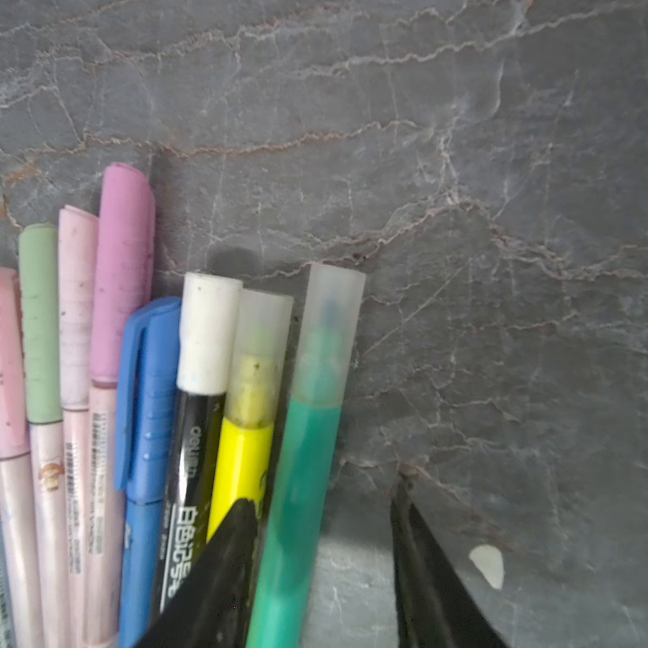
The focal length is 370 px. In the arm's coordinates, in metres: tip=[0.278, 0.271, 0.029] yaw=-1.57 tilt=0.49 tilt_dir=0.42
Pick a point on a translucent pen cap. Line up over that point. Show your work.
Translucent pen cap: at (264, 311)
Spot straight below the gripper: (321, 502)
Error right in the image ~ -0.014 m
Error up in the image ~ 0.050 m
Image right, in the arm's axes = (cos(yaw), sin(yaw)) = (cos(-1.57), sin(-1.57)) = (0.001, -1.000)
Image up, in the arm's axes = (-sin(yaw), cos(yaw)) = (1.000, 0.001)
Move = error right * image right + error up * image up = -0.014 * (0.001, -1.000) + 0.050 * (1.000, 0.001) = (0.050, 0.014) m
New position = tip + move = (0.278, 0.271) + (0.050, 0.014) = (0.328, 0.285) m
Length of the move = sqrt(0.050**2 + 0.014**2) = 0.052 m
Already lined up (within 0.02 m)? 0.052 >= 0.02, so no
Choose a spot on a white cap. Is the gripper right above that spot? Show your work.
White cap: at (210, 293)
Spot straight below the gripper: (321, 502)
Error right in the image ~ -0.029 m
Error up in the image ~ 0.055 m
Image right, in the arm's axes = (cos(yaw), sin(yaw)) = (cos(-1.57), sin(-1.57)) = (0.001, -1.000)
Image up, in the arm's axes = (-sin(yaw), cos(yaw)) = (1.000, 0.001)
Move = error right * image right + error up * image up = -0.029 * (0.001, -1.000) + 0.055 * (1.000, 0.001) = (0.055, 0.029) m
New position = tip + move = (0.278, 0.271) + (0.055, 0.029) = (0.333, 0.300) m
Length of the move = sqrt(0.055**2 + 0.029**2) = 0.062 m
Lined up (within 0.02 m)? 0.062 >= 0.02, so no
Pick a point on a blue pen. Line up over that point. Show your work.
Blue pen: at (152, 327)
Spot straight below the gripper: (321, 502)
Error right in the image ~ -0.047 m
Error up in the image ~ 0.046 m
Image right, in the arm's axes = (cos(yaw), sin(yaw)) = (cos(-1.57), sin(-1.57)) = (0.001, -1.000)
Image up, in the arm's axes = (-sin(yaw), cos(yaw)) = (1.000, 0.001)
Move = error right * image right + error up * image up = -0.047 * (0.001, -1.000) + 0.046 * (1.000, 0.001) = (0.046, 0.047) m
New position = tip + move = (0.278, 0.271) + (0.046, 0.047) = (0.324, 0.318) m
Length of the move = sqrt(0.046**2 + 0.047**2) = 0.066 m
Already lined up (within 0.02 m)? 0.066 >= 0.02, so no
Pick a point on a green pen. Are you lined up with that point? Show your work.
Green pen: at (336, 284)
Spot straight below the gripper: (321, 502)
Error right in the image ~ 0.005 m
Error up in the image ~ 0.057 m
Image right, in the arm's axes = (cos(yaw), sin(yaw)) = (cos(-1.57), sin(-1.57)) = (0.001, -1.000)
Image up, in the arm's axes = (-sin(yaw), cos(yaw)) = (1.000, 0.001)
Move = error right * image right + error up * image up = 0.005 * (0.001, -1.000) + 0.057 * (1.000, 0.001) = (0.057, -0.005) m
New position = tip + move = (0.278, 0.271) + (0.057, -0.005) = (0.335, 0.266) m
Length of the move = sqrt(0.057**2 + (-0.005)**2) = 0.057 m
Lined up (within 0.02 m)? 0.057 >= 0.02, so no
